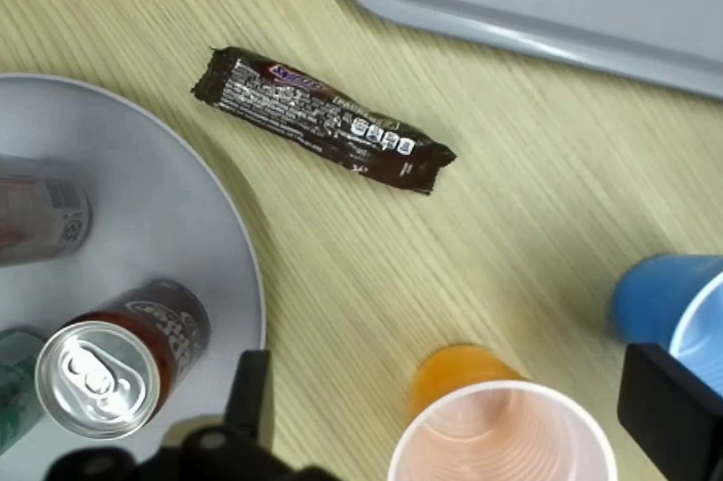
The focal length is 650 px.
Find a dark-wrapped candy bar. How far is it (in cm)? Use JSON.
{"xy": [324, 120], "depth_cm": 32.8}
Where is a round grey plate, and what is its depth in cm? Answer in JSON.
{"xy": [151, 182], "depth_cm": 36.4}
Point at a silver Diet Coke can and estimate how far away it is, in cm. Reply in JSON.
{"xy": [31, 209], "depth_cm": 30.5}
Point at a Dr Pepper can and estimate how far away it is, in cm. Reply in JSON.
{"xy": [173, 319], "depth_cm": 32.1}
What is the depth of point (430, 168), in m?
0.331
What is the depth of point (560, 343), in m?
0.368
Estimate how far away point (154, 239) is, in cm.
37.1
